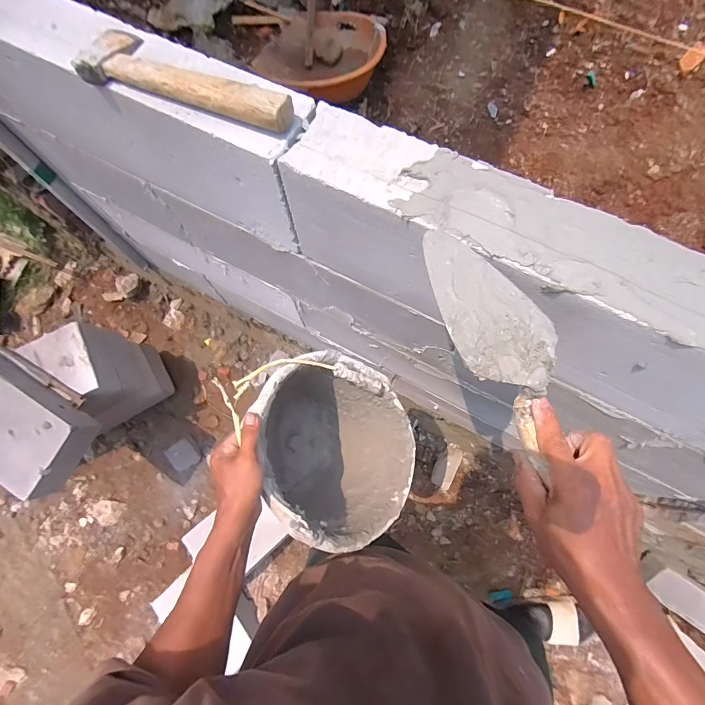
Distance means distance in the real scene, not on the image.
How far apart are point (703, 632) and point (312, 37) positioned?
2.228 m

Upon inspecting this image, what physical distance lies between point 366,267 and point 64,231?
4.735ft

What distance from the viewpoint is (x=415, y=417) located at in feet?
4.024

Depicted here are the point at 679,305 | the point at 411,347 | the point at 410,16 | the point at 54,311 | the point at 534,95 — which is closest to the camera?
the point at 679,305

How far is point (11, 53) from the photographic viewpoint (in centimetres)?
49.7

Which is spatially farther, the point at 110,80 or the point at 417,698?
the point at 110,80

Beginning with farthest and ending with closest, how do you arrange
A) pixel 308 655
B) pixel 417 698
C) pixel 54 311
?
pixel 54 311 > pixel 308 655 > pixel 417 698

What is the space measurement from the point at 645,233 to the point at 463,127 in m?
1.143

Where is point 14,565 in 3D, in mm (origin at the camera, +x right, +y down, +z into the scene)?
(-1179, 741, 1300)

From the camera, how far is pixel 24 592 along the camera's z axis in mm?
1238

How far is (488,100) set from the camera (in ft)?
4.190

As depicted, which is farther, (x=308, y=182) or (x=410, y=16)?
(x=410, y=16)

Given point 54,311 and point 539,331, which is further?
point 54,311

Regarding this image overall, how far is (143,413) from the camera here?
4.431 feet

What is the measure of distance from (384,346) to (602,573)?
55.9 cm

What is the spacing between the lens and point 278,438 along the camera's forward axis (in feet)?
2.260

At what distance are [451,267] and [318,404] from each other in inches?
16.94

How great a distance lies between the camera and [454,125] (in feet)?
4.283

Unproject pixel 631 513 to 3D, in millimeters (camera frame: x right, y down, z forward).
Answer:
(214, 124, 287)

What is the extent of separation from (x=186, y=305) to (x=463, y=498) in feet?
3.960

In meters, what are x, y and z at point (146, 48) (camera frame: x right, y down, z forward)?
(-0.258, -0.381, 0.468)

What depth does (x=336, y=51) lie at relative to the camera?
1377 millimetres

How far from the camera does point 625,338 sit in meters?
0.381
